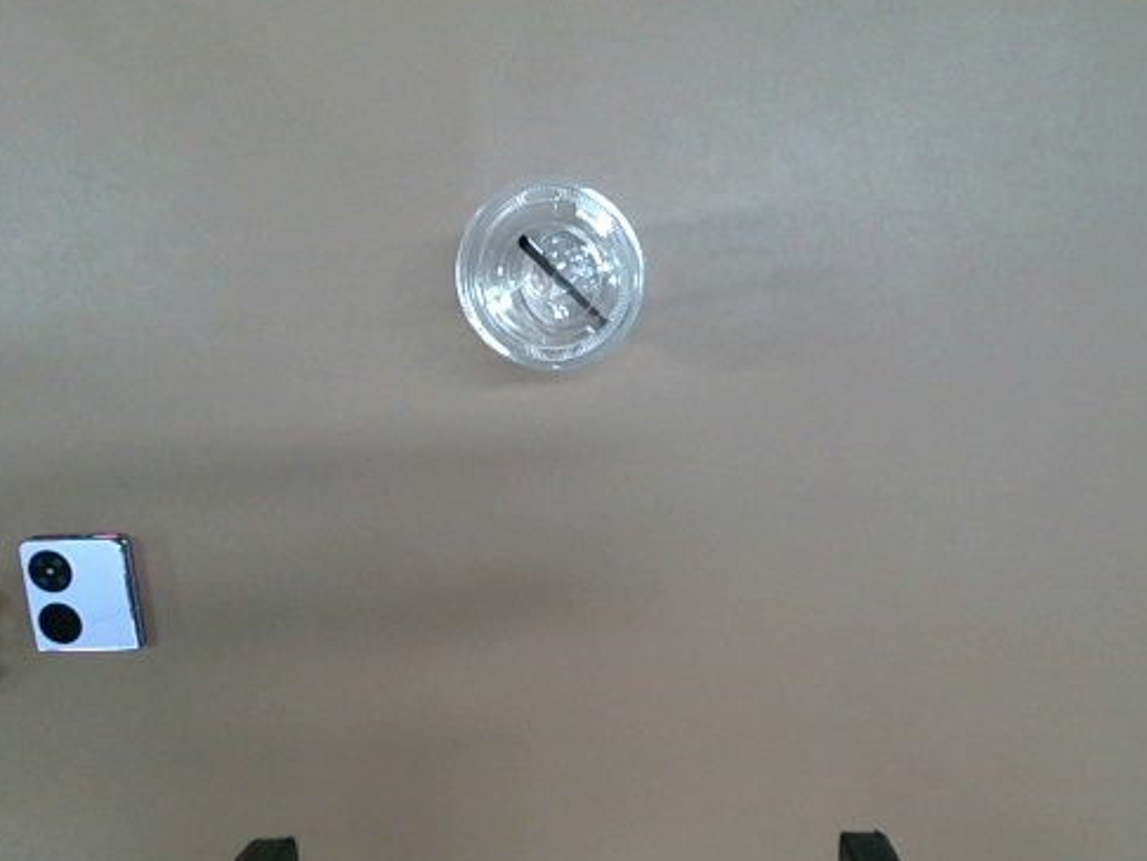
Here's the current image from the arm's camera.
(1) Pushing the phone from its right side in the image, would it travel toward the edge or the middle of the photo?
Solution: the edge
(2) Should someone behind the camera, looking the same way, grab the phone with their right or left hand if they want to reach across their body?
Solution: right
